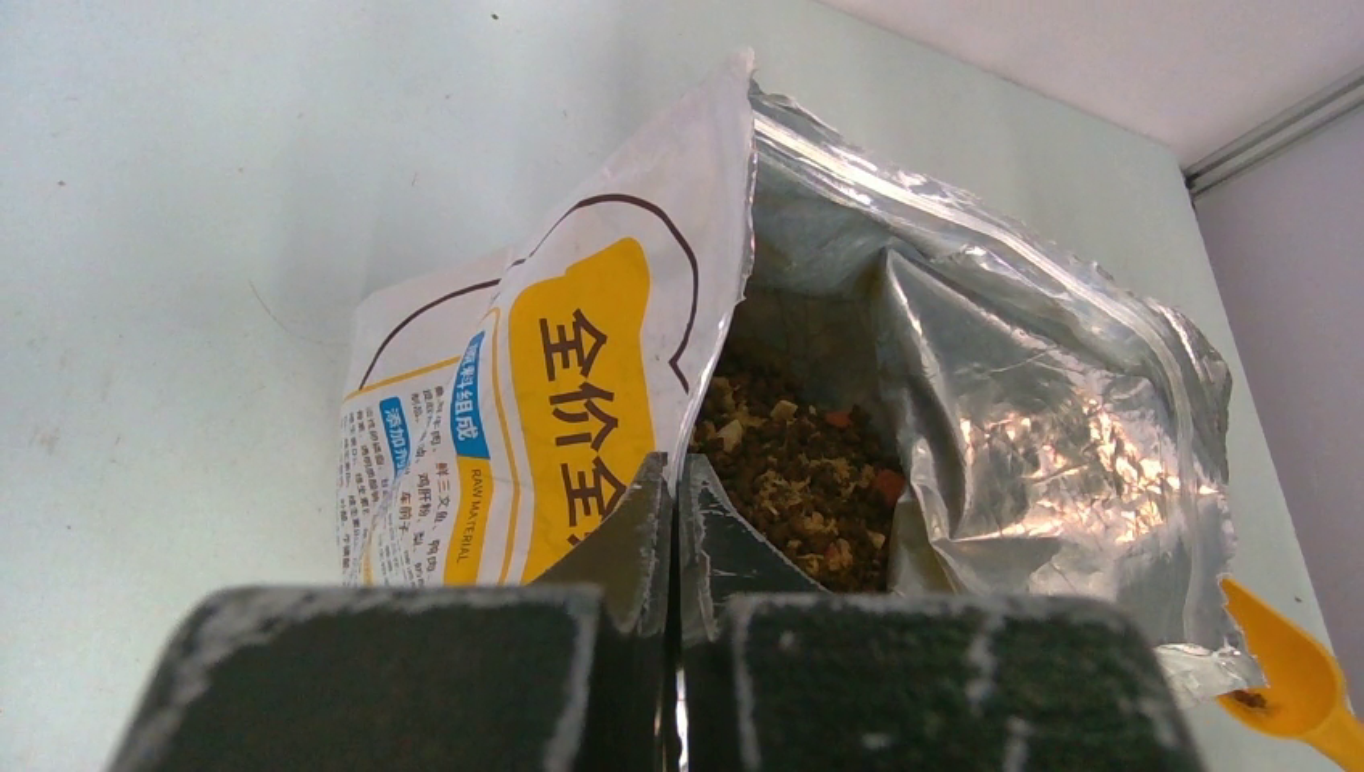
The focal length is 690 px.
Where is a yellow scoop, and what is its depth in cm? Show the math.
Position in the image: (1295, 708)
Edge pixels: (1255, 727), (1317, 641)
Span in the image = √((1317 − 1255)² + (727 − 641)²) = 106 px
Real span ≈ 5.6 cm
Depth = focal length × real span / span in the image = 690 × 5.6 / 106 = 36.5 cm
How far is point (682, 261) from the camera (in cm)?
13.7
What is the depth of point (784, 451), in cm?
31.2
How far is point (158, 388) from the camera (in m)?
0.317
